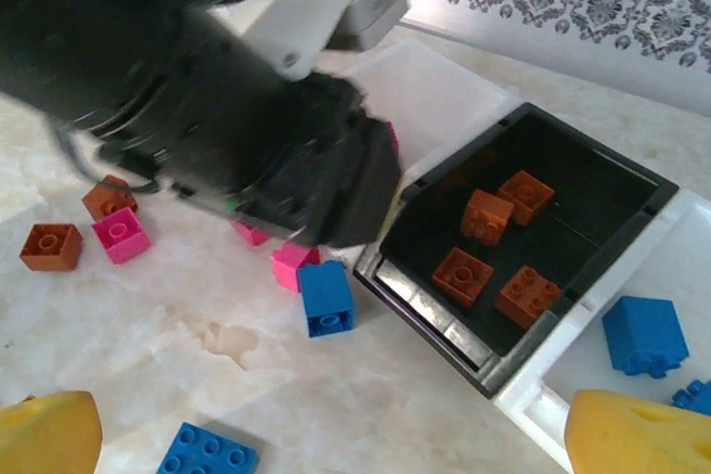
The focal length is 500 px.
> Pulling a blind down over this picture from the top, which disappears first: the orange-brown lego seen at (527, 294) or the blue brick seen at (203, 463)?
the orange-brown lego
> If someone crossed the blue lego seen at (641, 325) over to the gripper's opposite side, would it move right or left as seen by the camera?
left
> If a plate must go to the left of both the pink lego seen at (123, 237) and the blue lego seen at (641, 325) in the image, which one must it go beside, the blue lego seen at (641, 325) or the pink lego seen at (123, 237)?
the pink lego
> Which way, right or left, would the orange-brown lego seen at (527, 294) travel in the picture if someone kicked it straight at the blue brick seen at (203, 463)?
left
> Is the gripper's horizontal pixel coordinate smaller or larger than the orange-brown lego seen at (527, 294)'s, when x is measured from the left edge of the camera image?
smaller
> Would you be wrong to say the pink lego seen at (123, 237) is in neither the centre nor the left of the picture?
yes
